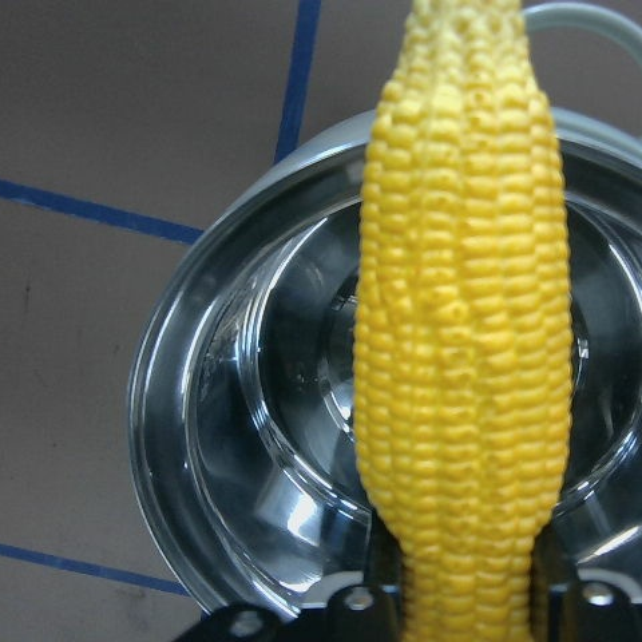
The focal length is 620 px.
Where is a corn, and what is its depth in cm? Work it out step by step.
Pixel: (462, 351)
Edges: (357, 321), (570, 321)
Apparent size = 570 - 357 = 213 px
True size: about 4.3 cm
Depth = focal length * true size / apparent size = 620 * 4.3 / 213 = 12.5 cm
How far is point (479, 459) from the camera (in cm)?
12.3
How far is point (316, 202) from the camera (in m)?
0.197
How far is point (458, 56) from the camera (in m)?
0.113
